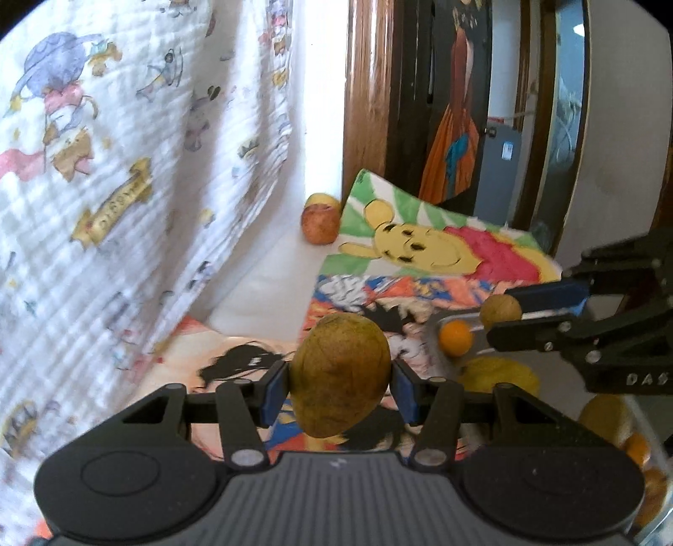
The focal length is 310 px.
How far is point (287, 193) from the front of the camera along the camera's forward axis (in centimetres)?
48.7

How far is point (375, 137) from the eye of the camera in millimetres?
486

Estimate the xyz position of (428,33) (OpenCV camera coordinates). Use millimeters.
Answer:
(226, -657, 566)

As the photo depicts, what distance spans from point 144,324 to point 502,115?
2479mm

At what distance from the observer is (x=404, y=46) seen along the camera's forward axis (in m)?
0.517

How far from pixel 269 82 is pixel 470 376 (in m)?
0.362

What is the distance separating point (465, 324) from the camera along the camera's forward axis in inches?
11.29

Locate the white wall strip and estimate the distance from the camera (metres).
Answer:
(313, 139), 0.508 metres

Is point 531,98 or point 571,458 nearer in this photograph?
point 571,458

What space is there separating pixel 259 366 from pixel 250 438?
0.687 feet

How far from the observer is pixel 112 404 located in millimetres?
167

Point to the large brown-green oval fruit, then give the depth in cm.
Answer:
(341, 374), 13.8 cm

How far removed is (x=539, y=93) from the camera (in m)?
1.566

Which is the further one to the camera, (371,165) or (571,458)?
(371,165)

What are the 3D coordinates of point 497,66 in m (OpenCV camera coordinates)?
(1.144, -1.630, 1.600)

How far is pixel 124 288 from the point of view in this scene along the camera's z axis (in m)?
0.167

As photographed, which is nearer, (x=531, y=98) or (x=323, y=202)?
(x=323, y=202)

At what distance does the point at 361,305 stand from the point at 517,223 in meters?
2.328

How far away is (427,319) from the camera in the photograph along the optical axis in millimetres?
331
